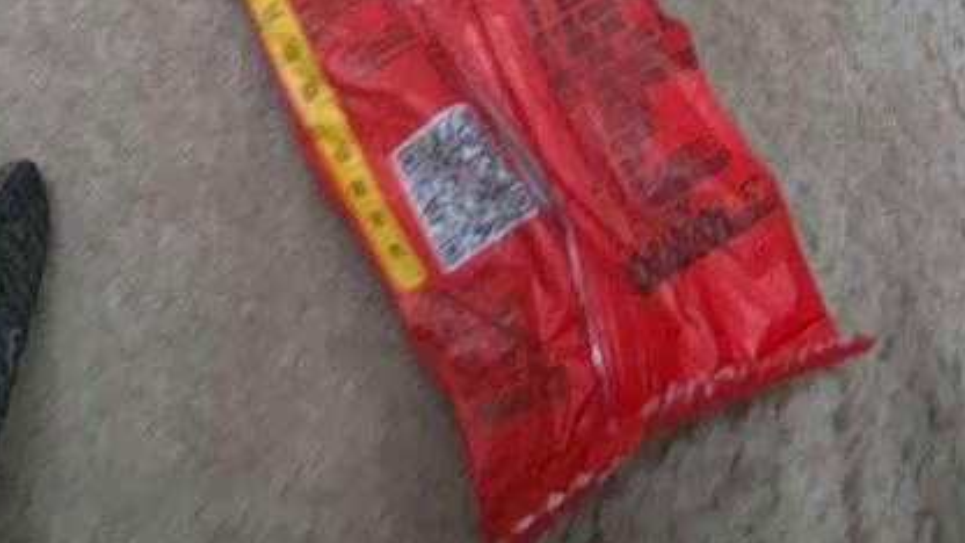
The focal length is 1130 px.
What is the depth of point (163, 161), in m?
0.14
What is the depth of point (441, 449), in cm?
13.7
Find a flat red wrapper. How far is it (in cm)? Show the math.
Location: (513, 172)
Edges: (345, 215), (673, 23)
Size in pixels = sqrt((673 - 345)^2 + (215 - 23)^2) = 380 px
Actual size ≈ 5.1 cm
Depth = focal length * actual size / size in pixels = 1130 * 5.1 / 380 = 15.2 cm
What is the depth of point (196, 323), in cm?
13.4
